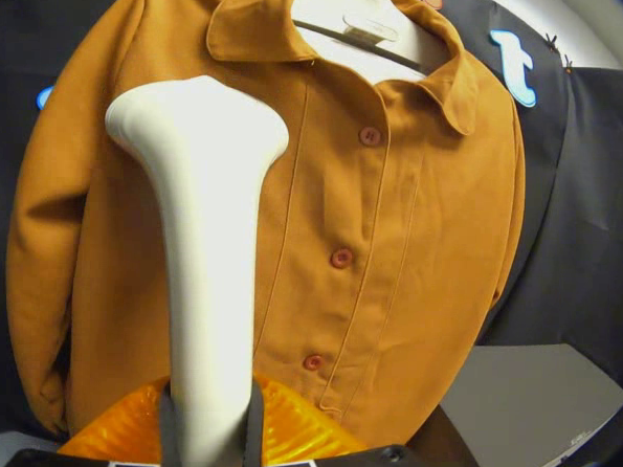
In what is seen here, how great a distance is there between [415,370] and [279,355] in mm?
129

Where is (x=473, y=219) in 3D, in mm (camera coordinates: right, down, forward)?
(140, -13, 269)

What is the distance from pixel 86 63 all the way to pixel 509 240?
0.39 m

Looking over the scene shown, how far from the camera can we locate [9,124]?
1.367 feet

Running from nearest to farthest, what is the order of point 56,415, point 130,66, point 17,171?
1. point 130,66
2. point 56,415
3. point 17,171

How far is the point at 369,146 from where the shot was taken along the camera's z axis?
0.23 meters

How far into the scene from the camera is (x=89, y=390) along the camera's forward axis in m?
0.19

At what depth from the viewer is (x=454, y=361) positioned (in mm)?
283

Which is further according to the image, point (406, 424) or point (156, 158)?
point (406, 424)

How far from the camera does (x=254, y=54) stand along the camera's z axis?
188 millimetres

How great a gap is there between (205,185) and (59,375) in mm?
251

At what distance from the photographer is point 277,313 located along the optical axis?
232 millimetres

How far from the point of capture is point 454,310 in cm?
27.5

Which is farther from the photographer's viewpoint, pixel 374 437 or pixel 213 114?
pixel 374 437

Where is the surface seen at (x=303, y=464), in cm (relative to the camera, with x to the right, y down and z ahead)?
(0.3, 6.7, 7.0)

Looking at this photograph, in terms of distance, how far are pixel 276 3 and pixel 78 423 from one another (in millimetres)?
400

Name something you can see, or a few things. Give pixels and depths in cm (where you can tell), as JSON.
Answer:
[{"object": "white steamer", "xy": [207, 261], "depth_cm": 10.6}, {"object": "brown jacket", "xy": [375, 240], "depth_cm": 24.2}, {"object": "white hanger", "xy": [359, 9]}]

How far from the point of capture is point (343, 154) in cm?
22.4
